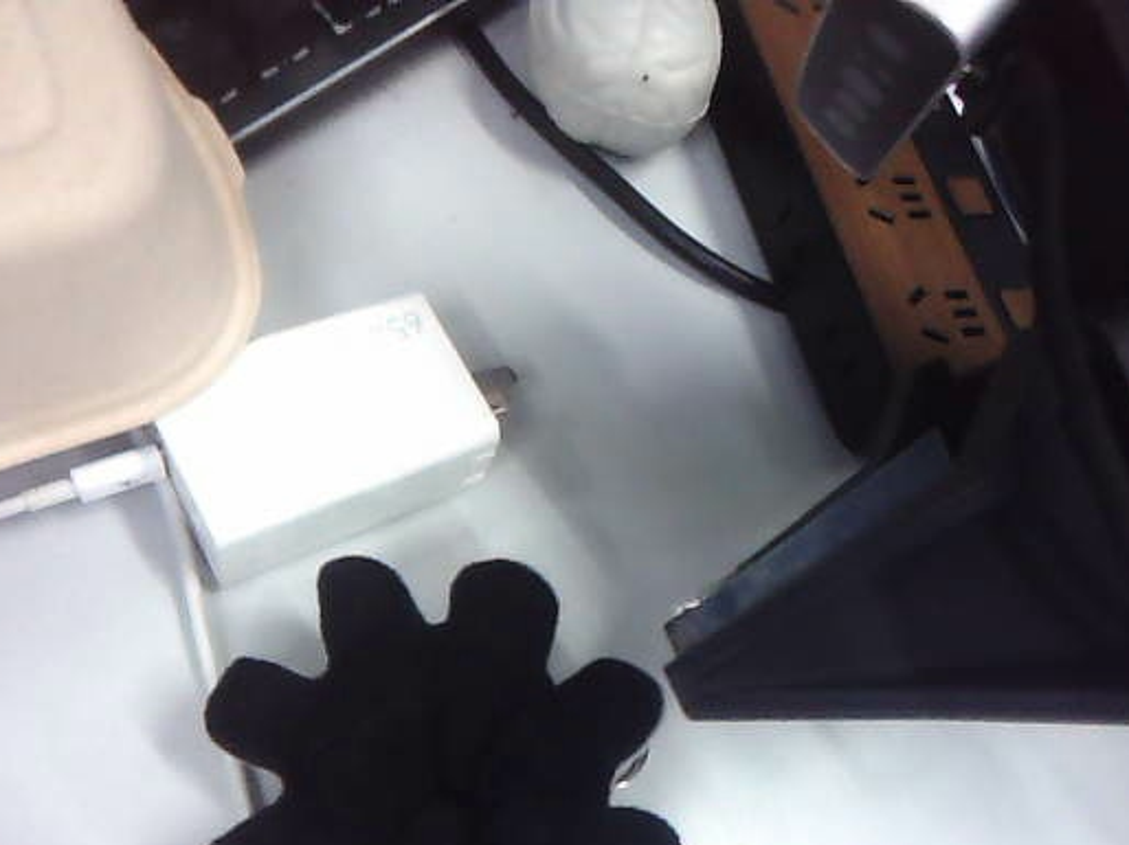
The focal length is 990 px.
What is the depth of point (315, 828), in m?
0.18
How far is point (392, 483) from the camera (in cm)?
22.3
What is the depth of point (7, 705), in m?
0.20
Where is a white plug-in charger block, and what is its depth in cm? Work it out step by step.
Pixel: (348, 422)
Edge pixels: (179, 488), (466, 373)
Apparent size = √((466 − 179)² + (488 − 373)²) = 309 px
Real size ≈ 6.7 cm
Depth = focal length × real size / apparent size = 990 × 6.7 / 309 = 21.5 cm
